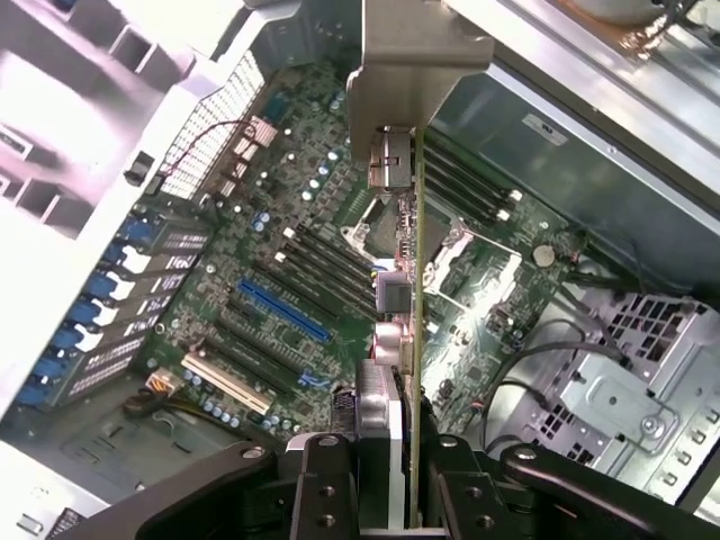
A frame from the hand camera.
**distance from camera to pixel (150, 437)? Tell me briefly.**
In this image, the depth of pixel (150, 437) is roughly 0.331 m.

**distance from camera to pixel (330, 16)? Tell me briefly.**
In this image, the depth of pixel (330, 16) is roughly 0.296 m.

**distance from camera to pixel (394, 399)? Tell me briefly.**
In this image, the depth of pixel (394, 399) is roughly 0.120 m.

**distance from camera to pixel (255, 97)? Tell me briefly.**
In this image, the depth of pixel (255, 97) is roughly 0.349 m.

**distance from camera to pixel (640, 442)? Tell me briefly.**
In this image, the depth of pixel (640, 442) is roughly 0.326 m.

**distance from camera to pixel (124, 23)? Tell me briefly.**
In this image, the depth of pixel (124, 23) is roughly 0.395 m.

